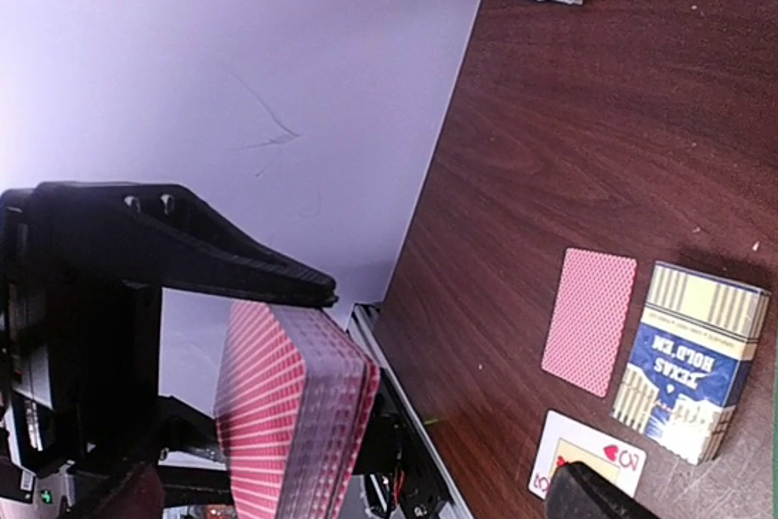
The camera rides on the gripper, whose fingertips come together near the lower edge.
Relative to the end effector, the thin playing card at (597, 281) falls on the right.
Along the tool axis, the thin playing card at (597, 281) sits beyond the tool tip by 18.8 centimeters.
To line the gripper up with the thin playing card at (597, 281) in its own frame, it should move 16.0 centimeters right and 5.0 centimeters down.
